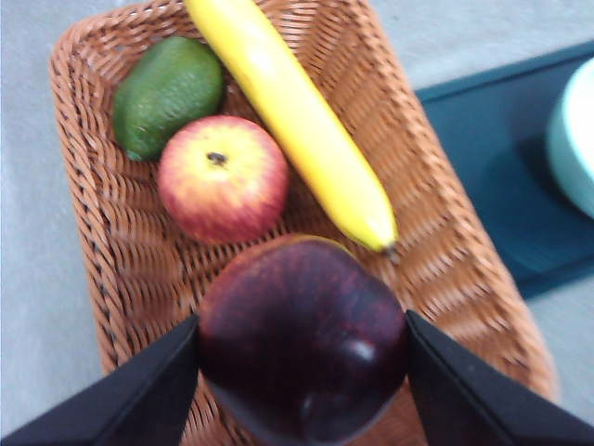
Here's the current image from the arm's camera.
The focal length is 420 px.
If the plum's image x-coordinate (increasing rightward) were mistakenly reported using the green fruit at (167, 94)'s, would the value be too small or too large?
too small

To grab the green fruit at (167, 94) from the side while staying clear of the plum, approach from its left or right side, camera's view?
left

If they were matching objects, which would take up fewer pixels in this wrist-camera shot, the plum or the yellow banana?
the yellow banana

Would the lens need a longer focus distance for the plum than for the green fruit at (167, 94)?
no

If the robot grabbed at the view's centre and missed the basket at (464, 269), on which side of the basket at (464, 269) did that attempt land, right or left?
left

